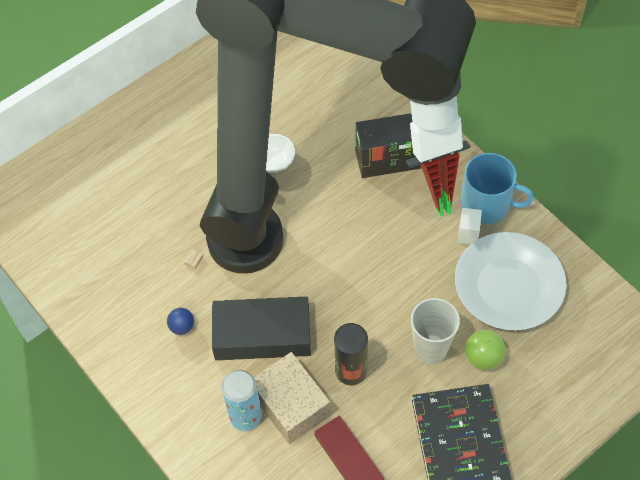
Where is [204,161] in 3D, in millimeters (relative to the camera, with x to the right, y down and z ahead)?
(-214, -145, 2095)

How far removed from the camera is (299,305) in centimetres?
188.6

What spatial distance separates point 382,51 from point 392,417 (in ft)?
2.122

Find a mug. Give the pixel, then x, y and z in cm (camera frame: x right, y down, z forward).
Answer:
(491, 180), at (30.9, -10.7, 204.2)

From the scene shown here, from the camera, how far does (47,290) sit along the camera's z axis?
6.457 feet

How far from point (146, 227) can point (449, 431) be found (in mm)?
653

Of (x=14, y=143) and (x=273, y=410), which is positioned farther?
(x=14, y=143)

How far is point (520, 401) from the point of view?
72.61 inches

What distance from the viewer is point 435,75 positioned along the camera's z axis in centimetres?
148.5

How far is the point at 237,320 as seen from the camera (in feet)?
6.153

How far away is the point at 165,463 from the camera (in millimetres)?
1807

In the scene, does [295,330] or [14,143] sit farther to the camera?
[14,143]

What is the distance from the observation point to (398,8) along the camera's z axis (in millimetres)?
1471

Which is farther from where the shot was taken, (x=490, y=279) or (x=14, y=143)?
(x=14, y=143)

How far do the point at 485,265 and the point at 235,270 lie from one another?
1.425 ft

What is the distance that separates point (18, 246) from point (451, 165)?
2.702ft

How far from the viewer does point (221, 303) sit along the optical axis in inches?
74.48

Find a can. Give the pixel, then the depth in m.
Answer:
(242, 400), 1.717 m

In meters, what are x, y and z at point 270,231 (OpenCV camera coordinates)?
(-0.086, -0.015, 1.976)
